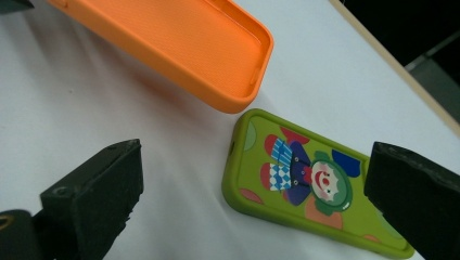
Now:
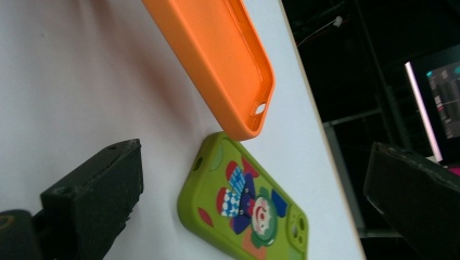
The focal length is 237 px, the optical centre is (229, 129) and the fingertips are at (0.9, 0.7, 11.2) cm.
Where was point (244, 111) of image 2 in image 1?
[240, 82]
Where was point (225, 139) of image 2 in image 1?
[254, 116]
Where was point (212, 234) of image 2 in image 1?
[264, 211]
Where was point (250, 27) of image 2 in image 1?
[224, 1]
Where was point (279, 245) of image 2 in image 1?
[359, 207]
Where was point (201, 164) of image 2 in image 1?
[234, 147]
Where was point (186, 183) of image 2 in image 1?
[225, 169]
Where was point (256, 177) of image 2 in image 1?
[306, 142]
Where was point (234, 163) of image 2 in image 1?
[273, 135]
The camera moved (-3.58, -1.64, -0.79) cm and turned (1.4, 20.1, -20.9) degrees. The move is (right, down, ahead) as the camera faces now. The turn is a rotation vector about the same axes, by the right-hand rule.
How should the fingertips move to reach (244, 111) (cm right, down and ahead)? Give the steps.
Match in image 1: (240, 82)
Lens distortion: small
With the camera's turn undone = (240, 82) rotated by (-1.4, -20.1, 20.9) degrees = (173, 78)
Shift in x = 173 - 244 = -71 px
Pixels from centre = 173 - 229 = -56 px
Depth = (focal length * move right - pixels from centre * move ahead) / shift = (237 * (-3.58) - (-56) * (-0.79)) / (-71) = (-848.46 - 44.24) / (-71) = -892.7 / (-71) = 12.6 cm
Right of the camera = (x - centre x) * depth / focal length = (244 - 229) * 12.6 / 237 = 0.8 cm
Down from the camera = (y - centre y) * depth / focal length = (111 - 129) * 12.6 / 237 = -1.0 cm
Offset = (right, down, depth) - fingertips = (0.8, -1.0, 12.6) - (0.9, 0.7, 11.2) = (-0.1, -1.7, 1.4) cm
Is that point where the fingertips would close? no
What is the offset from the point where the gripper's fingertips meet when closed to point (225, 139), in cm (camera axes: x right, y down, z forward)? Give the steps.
Match in image 1: (254, 116)
Lens distortion: small
With the camera's turn undone = (254, 116) rotated by (-1.4, -20.1, 20.9) degrees = (174, 116)
Shift in x = 174 - 225 = -51 px
Pixels from centre = 174 - 229 = -55 px
Depth = (focal length * move right - pixels from centre * move ahead) / shift = (237 * (-3.58) - (-55) * (-0.79)) / (-51) = (-848.46 - 43.45) / (-51) = -891.91 / (-51) = 17.5 cm
Right of the camera = (x - centre x) * depth / focal length = (225 - 229) * 17.5 / 237 = -0.3 cm
Down from the camera = (y - centre y) * depth / focal length = (139 - 129) * 17.5 / 237 = 0.7 cm
Offset = (right, down, depth) - fingertips = (-0.3, 0.7, 17.5) - (0.9, 0.7, 11.2) = (-1.2, 0.0, 6.3) cm
Is that point where the fingertips would close? no
